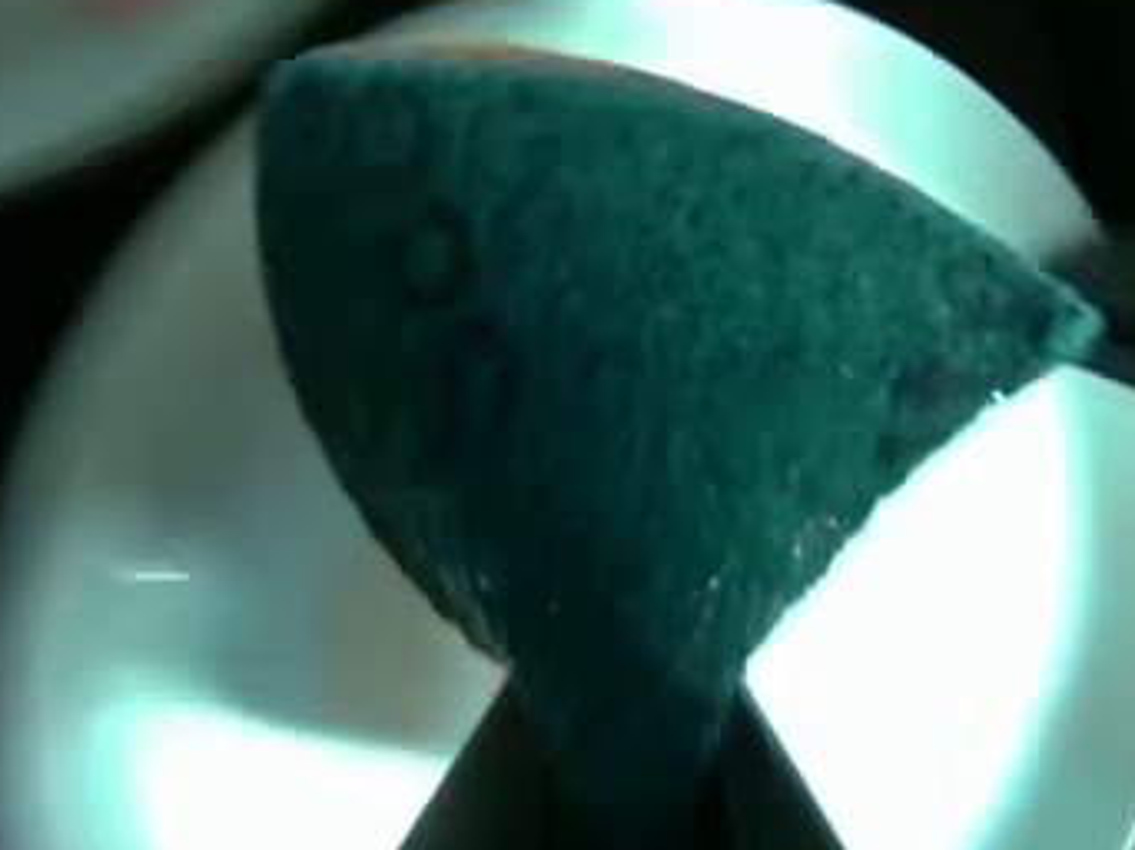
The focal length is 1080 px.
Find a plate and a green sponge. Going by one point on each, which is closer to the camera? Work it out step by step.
Plate: at (233, 692), depth ~ 14.5 cm
Green sponge: at (648, 327), depth ~ 7.8 cm
Compare the depths: 7.8 < 14.5
Closer: green sponge
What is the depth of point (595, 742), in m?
0.073
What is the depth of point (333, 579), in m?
0.150
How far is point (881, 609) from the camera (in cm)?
19.3
